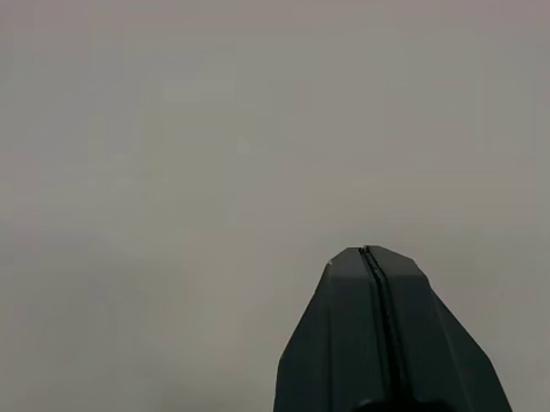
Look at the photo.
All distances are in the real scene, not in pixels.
I'm wondering how far the spot at (467,347) is from the spot at (452,326).
Answer: 0.4 cm
Can you tell how far the spot at (452,326) is from the camera?
a) 6.7 cm
b) 3.9 cm
Answer: a) 6.7 cm
the depth at the spot at (459,336)?
a) 1.3 cm
b) 6.5 cm
c) 3.8 cm
d) 2.2 cm
Answer: b) 6.5 cm
